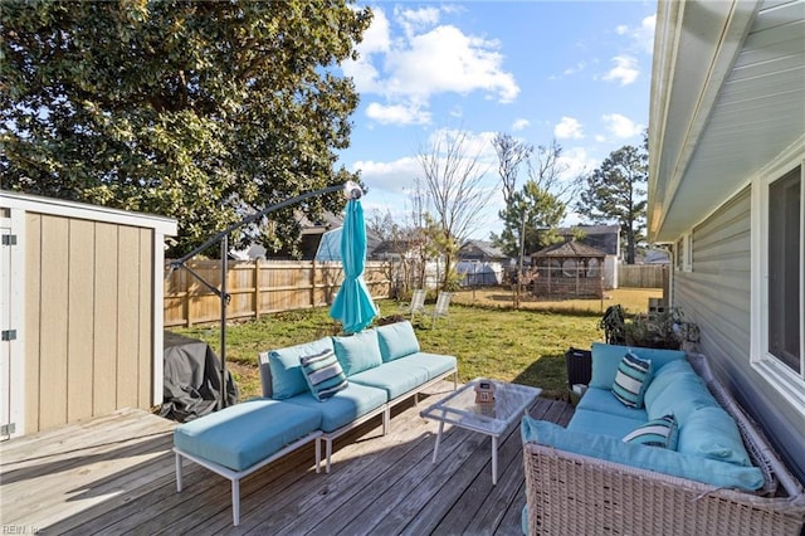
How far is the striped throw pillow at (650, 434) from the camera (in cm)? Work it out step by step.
Opposite edges: (622, 438), (675, 446)
Physical size: about 28.1 cm
Apparent size = sqrt((675 - 622)^2 + (446 - 438)^2) = 54 px
Focal length: about 390 px
Distance = focal length * physical size / apparent size = 390 * 28.1 / 54 = 202.9 cm
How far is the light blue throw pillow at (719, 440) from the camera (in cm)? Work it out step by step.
Opposite edges: (677, 447), (745, 447)
Physical size: about 30.7 cm
Apparent size = 745 - 677 = 68 px
Distance = focal length * physical size / apparent size = 390 * 30.7 / 68 = 176.1 cm
